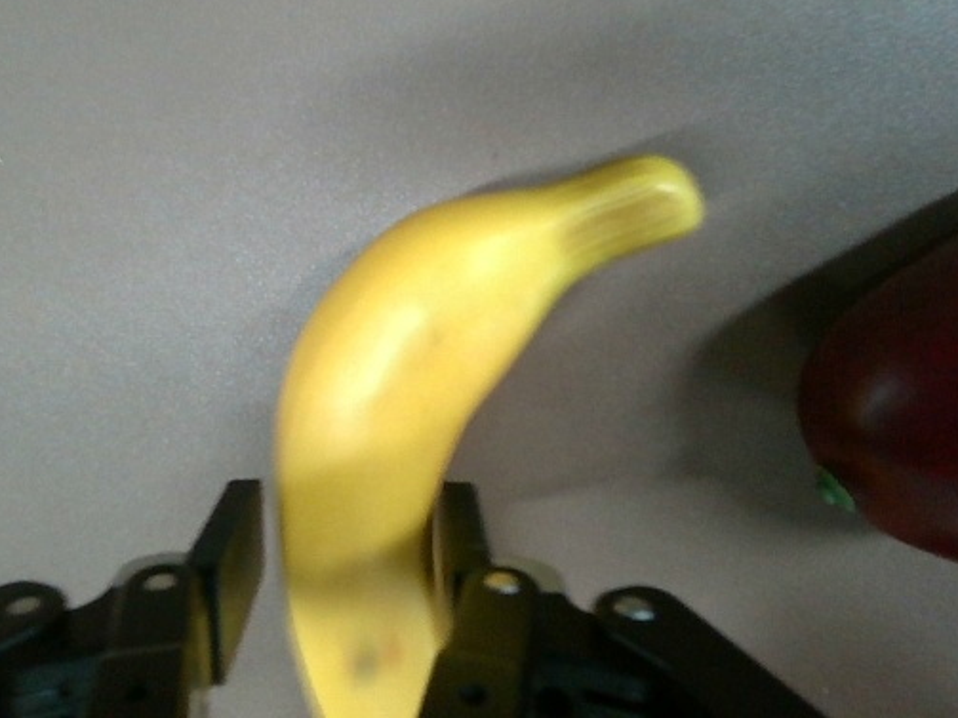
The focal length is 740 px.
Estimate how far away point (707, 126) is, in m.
0.166
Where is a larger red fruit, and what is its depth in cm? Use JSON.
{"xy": [898, 385], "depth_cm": 12.7}
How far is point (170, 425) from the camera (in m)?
0.197
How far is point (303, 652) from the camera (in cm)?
15.1
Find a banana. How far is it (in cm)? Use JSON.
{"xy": [419, 328], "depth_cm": 14.7}
